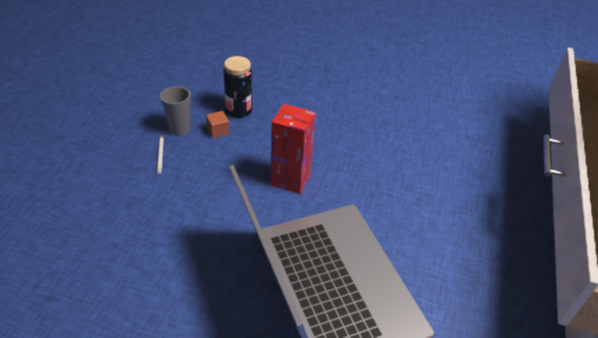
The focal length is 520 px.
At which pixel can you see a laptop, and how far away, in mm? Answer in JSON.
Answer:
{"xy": [338, 277], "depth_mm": 984}

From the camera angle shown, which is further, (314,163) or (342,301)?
(314,163)

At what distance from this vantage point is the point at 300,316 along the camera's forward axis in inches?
36.28

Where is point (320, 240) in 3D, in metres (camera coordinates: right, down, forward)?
(0.043, 0.143, 1.045)

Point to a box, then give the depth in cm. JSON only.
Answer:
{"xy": [291, 148], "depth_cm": 106.8}

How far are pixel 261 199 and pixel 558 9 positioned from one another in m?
1.396

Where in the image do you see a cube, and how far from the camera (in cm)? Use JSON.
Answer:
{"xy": [217, 124], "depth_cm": 124.7}

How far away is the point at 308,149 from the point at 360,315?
360 millimetres

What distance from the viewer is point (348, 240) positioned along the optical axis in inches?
41.33

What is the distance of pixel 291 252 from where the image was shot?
1020mm

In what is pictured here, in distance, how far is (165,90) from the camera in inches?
48.34

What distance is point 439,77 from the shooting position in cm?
151.3

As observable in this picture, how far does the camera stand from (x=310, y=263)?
39.54 inches

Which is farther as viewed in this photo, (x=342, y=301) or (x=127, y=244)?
(x=127, y=244)

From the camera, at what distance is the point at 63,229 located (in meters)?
1.049

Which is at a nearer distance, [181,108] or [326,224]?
[326,224]

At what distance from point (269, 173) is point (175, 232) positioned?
0.254 metres

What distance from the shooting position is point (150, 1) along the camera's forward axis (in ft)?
5.788

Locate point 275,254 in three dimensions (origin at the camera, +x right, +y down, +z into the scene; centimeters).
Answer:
(-4.6, 16.6, 101.6)

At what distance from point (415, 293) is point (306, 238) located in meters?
0.233

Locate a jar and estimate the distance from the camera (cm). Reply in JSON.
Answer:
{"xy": [238, 86], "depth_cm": 125.9}
